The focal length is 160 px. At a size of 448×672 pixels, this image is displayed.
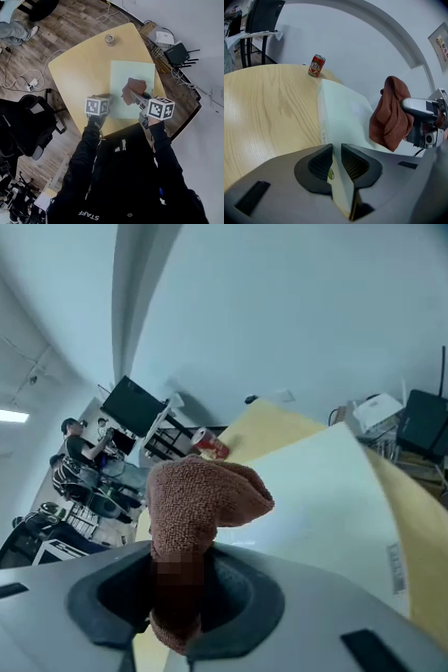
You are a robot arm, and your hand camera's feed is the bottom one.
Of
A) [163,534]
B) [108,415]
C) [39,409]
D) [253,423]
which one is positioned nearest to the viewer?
[163,534]

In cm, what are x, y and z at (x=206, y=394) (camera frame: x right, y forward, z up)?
(-15.0, 147.5, 50.3)

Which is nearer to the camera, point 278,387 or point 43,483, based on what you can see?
point 278,387

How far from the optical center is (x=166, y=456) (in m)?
1.761

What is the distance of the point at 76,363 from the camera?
185.3 cm

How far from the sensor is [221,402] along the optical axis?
145.8 centimetres

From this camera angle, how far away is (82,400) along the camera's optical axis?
3099mm

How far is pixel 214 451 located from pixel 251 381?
81.7cm

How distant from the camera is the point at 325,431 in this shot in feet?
0.641

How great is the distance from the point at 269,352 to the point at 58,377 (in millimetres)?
4708

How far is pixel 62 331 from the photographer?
1040 millimetres

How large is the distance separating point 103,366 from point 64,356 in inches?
62.30

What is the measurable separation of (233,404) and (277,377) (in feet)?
1.731

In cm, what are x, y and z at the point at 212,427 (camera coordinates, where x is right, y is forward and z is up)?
(-14.0, 209.7, 27.0)

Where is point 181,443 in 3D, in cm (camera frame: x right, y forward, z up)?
(-72.6, 267.0, 8.8)

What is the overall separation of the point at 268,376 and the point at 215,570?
1017 millimetres

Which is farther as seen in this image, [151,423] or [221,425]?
[221,425]

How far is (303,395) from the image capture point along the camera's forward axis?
0.900 metres

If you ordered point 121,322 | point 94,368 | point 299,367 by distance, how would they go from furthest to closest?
point 94,368 → point 121,322 → point 299,367

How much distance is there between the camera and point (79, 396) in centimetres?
302.4

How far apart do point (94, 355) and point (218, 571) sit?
7.531ft

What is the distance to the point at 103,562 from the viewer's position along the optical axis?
0.049 m

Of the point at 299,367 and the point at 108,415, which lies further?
the point at 108,415
